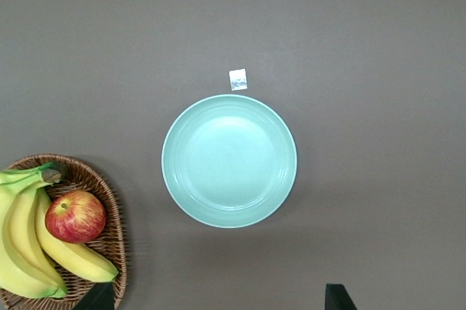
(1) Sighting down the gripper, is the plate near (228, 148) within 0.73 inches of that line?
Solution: no
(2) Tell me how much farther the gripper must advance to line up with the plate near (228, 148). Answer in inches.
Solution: 15.1
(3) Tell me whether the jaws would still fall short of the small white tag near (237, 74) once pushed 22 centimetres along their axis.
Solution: yes
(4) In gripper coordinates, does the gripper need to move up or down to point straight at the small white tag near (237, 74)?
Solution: up
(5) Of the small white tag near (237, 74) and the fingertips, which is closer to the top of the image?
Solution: the small white tag near (237, 74)
